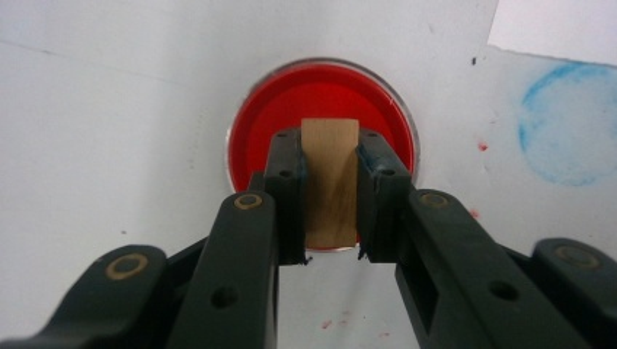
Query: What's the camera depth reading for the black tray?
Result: I can't see the black tray here.
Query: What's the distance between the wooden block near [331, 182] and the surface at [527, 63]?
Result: Approximately 9.5 cm
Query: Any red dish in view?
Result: Yes
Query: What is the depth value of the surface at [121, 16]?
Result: Approximately 14.3 cm
